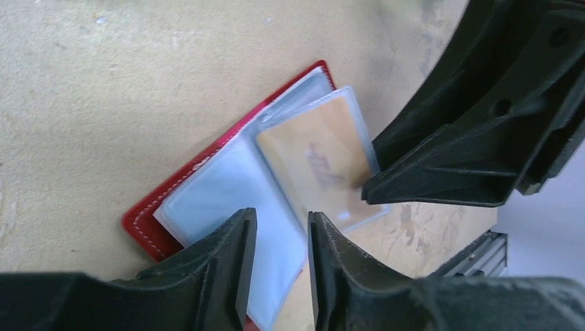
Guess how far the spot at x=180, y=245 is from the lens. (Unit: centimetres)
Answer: About 14.1 cm.
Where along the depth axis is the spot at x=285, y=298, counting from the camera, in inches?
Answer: It's about 7.3 in away.
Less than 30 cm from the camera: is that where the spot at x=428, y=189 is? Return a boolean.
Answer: true
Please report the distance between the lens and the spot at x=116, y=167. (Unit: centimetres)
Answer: Close to 12.6 cm.
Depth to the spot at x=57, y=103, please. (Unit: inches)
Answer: Estimated at 4.4 in.
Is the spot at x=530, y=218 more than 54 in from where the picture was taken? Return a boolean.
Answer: false
